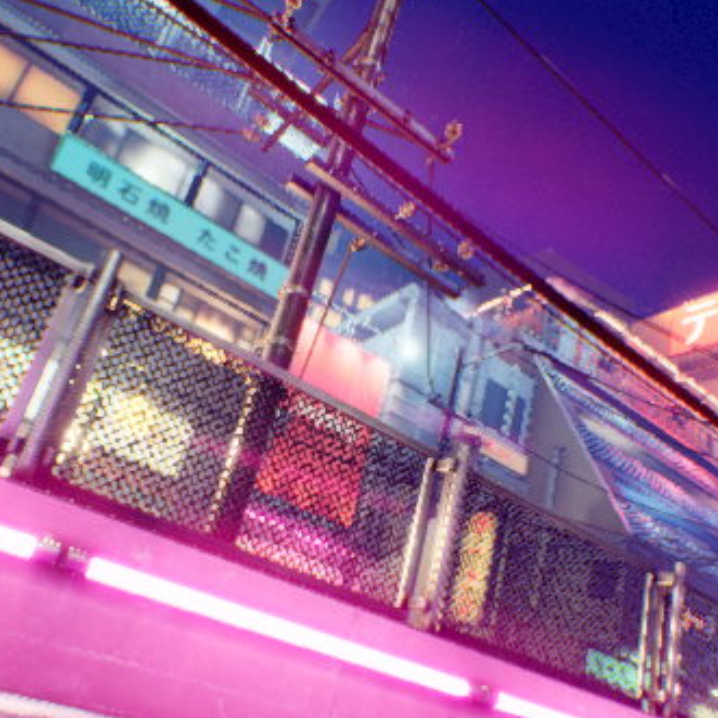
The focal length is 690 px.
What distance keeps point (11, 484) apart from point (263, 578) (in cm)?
121

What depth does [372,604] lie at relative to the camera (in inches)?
162

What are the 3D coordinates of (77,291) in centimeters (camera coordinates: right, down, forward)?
(-147, -33, 360)

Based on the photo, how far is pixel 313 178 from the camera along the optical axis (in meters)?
18.3

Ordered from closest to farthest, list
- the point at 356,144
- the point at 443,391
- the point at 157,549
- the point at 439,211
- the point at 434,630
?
the point at 356,144 → the point at 439,211 → the point at 157,549 → the point at 434,630 → the point at 443,391

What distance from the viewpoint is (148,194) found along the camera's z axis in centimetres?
1533

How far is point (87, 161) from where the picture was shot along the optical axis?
1471 cm

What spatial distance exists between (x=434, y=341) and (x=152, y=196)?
9417 mm

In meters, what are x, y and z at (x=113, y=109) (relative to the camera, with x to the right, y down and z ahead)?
(-5.49, -5.43, 16.01)

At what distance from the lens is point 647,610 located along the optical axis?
18.5 ft

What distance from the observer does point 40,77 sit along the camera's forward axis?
15376 mm

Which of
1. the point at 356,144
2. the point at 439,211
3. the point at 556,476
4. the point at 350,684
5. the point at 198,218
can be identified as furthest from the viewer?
the point at 556,476

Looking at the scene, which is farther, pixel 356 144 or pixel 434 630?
pixel 434 630

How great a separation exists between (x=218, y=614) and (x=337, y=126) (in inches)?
81.1

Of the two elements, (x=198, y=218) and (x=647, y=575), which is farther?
(x=198, y=218)

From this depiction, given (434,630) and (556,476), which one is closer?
(434,630)

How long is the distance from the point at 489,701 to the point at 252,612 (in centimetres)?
150

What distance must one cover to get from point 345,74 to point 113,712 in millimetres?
4882

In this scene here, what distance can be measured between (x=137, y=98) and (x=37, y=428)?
1455 cm

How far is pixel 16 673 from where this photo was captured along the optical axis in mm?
2508

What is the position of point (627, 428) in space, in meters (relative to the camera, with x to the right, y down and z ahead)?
(11.22, 3.08, 29.48)

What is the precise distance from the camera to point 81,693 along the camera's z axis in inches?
103

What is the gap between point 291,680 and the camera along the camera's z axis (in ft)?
10.3
